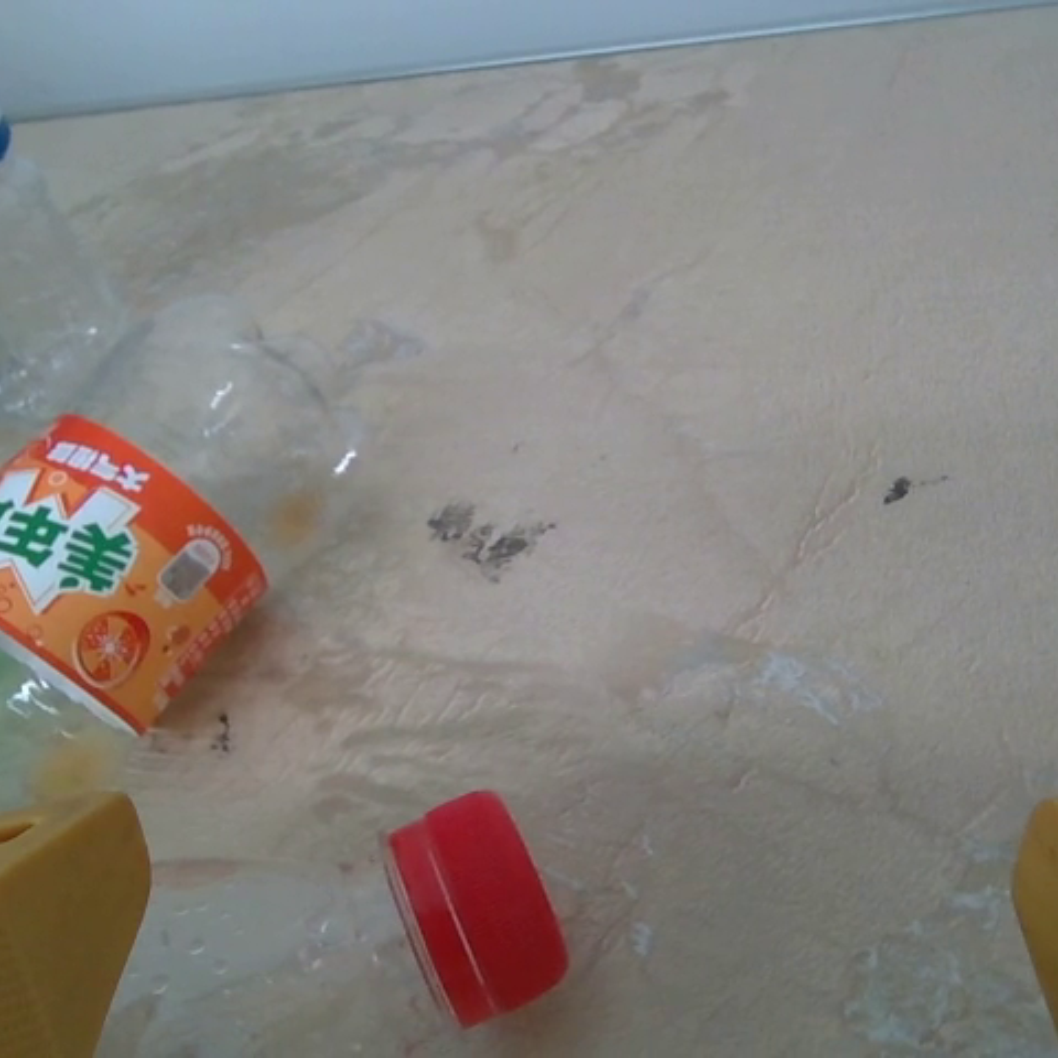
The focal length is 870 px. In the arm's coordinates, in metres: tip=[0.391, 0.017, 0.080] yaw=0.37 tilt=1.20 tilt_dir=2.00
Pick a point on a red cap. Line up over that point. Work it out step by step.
Red cap: at (481, 924)
Spot straight below the gripper: (646, 993)
Offset right in the picture ~ -0.020 m
Offset up in the picture ~ 0.002 m
Picture right, in the arm's axes = (cos(yaw), sin(yaw)) = (cos(0.37), sin(0.37)) = (0.932, 0.362)
Picture up, in the arm's axes = (-sin(yaw), cos(yaw)) = (-0.362, 0.932)
Move = offset right * picture right + offset up * picture up = -0.020 * (0.932, 0.362) + 0.002 * (-0.362, 0.932) = (-0.019, -0.005) m
Goal = tip + move = (0.391, 0.017) + (-0.019, -0.005) = (0.372, 0.012) m
Distance to move = sqrt((-0.019)**2 + (-0.005)**2) = 0.01965 m
Lined up to begin with (within 0.02 m)? 0.01965 < 0.02, so yes
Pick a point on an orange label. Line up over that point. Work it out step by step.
Orange label: at (84, 552)
Spot straight below the gripper: (646, 993)
Offset right in the picture ~ -0.096 m
Offset up in the picture ~ 0.066 m
Picture right, in the arm's axes = (cos(yaw), sin(yaw)) = (cos(0.37), sin(0.37)) = (0.932, 0.362)
Picture up, in the arm's axes = (-sin(yaw), cos(yaw)) = (-0.362, 0.932)
Move = offset right * picture right + offset up * picture up = -0.096 * (0.932, 0.362) + 0.066 * (-0.362, 0.932) = (-0.113, 0.027) m
Goal = tip + move = (0.391, 0.017) + (-0.113, 0.027) = (0.278, 0.044) m
Distance to move = sqrt((-0.113)**2 + 0.027**2) = 0.116 m
Lined up to begin with (within 0.02 m)? 0.116 >= 0.02, so no
